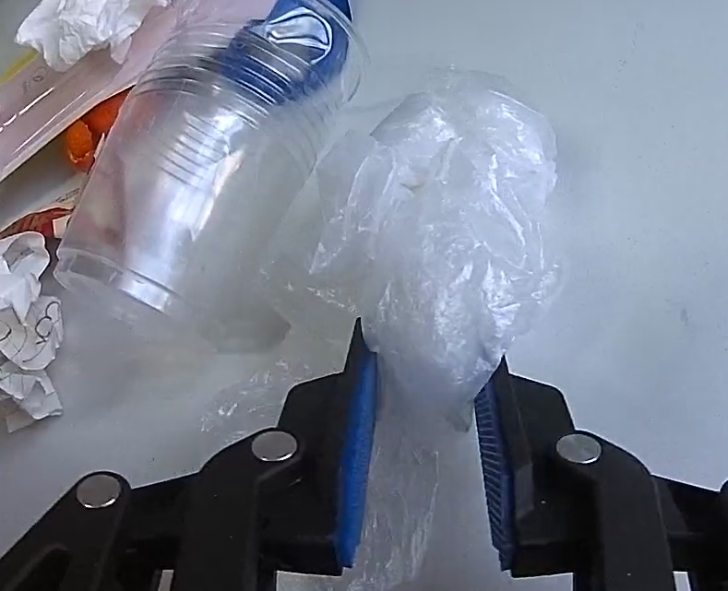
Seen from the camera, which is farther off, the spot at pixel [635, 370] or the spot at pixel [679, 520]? spot at pixel [635, 370]
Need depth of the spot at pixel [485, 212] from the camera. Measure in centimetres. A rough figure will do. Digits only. 11
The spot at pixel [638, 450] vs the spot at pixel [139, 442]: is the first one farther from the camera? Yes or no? no
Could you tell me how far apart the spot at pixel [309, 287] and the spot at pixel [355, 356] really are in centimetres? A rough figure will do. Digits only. 2
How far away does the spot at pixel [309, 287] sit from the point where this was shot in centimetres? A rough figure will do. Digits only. 12
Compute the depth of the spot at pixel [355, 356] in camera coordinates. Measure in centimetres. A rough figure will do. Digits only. 11
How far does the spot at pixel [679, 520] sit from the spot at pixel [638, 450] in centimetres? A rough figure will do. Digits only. 5
